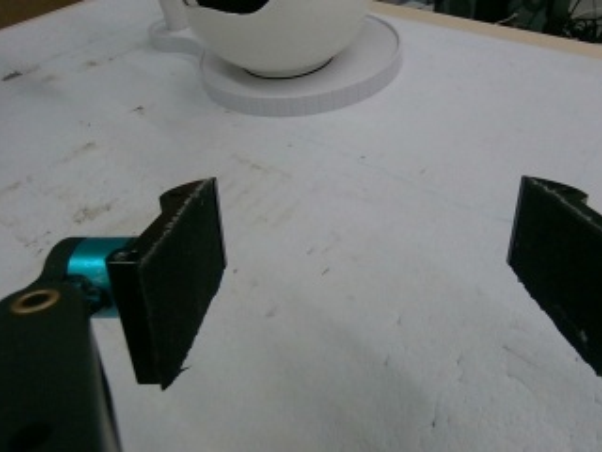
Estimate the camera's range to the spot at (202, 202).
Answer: It's 100 mm away.
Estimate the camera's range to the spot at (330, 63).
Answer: It's 312 mm away.
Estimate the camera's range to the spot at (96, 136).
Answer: It's 308 mm away.
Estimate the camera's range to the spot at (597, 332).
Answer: It's 74 mm away.
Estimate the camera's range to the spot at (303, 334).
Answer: It's 173 mm away.
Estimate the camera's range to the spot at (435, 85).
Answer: It's 296 mm away.
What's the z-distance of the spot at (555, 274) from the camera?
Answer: It's roughly 87 mm from the lens.
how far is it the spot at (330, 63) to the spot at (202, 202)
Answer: Close to 248 mm.
